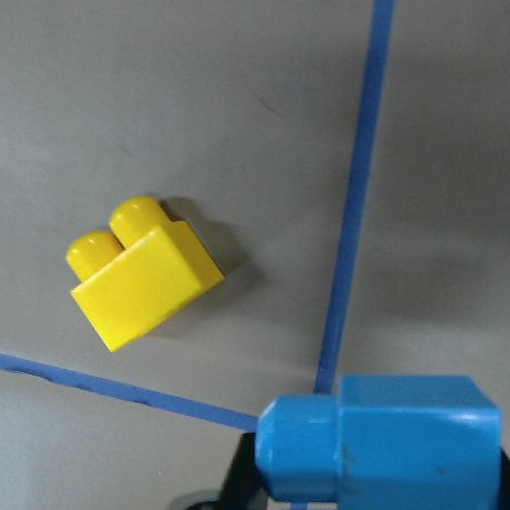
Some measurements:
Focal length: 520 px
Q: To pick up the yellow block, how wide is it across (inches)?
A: I'd put it at 2.7 inches.
